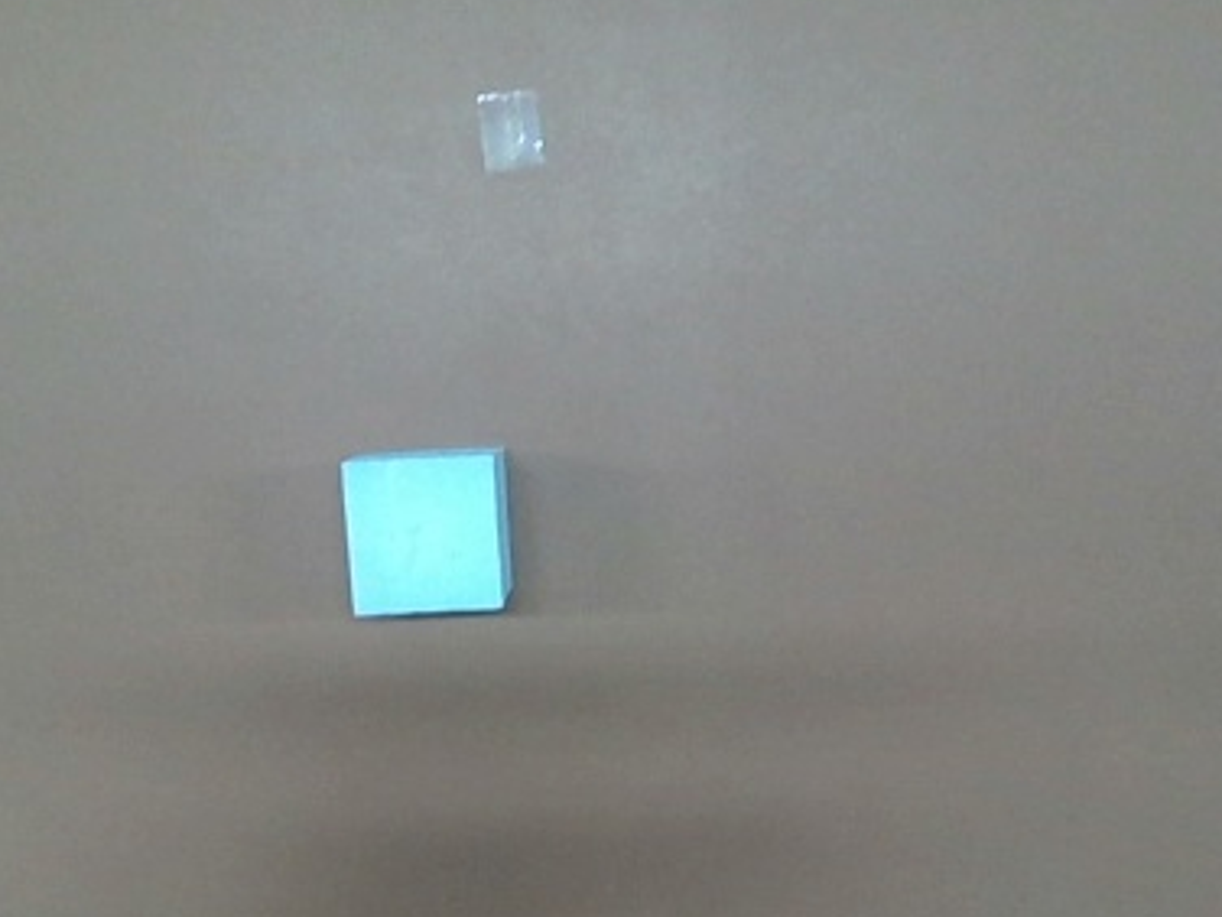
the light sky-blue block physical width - 64mm
